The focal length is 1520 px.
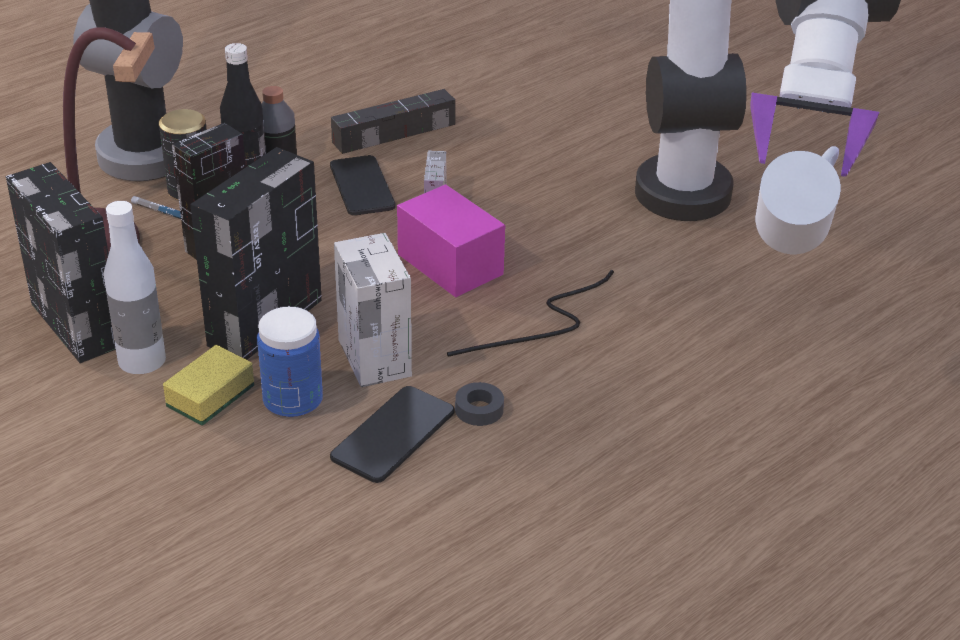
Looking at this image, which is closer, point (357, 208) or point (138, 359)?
point (138, 359)

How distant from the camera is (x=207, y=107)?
243.5cm

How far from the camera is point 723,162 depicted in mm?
2334

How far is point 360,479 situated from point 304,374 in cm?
14.6

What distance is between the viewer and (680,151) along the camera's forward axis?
2167 mm

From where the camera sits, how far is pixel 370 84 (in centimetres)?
250.5

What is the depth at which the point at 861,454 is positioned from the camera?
1817 millimetres

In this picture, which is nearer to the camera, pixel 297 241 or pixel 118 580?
pixel 118 580

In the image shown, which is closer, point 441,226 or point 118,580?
point 118,580

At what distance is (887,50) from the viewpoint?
103.75 inches

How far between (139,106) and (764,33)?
3.671ft

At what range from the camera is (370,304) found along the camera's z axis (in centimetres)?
182.2

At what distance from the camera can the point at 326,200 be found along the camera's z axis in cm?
222.9

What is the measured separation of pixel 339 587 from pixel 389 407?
0.29 metres

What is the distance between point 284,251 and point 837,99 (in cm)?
70.2

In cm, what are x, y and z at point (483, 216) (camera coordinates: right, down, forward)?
(0.5, -14.0, 205.4)

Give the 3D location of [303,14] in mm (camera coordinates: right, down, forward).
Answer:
(-314, -544, 2700)
